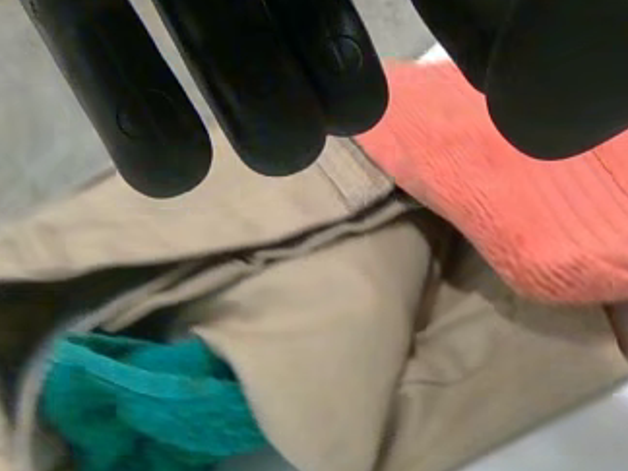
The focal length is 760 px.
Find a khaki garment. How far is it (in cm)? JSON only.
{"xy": [384, 355], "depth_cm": 26.1}
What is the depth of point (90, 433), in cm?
25.5
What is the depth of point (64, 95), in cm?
60.3
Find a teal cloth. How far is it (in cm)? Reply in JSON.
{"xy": [146, 413], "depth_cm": 23.2}
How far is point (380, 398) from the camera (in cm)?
25.1
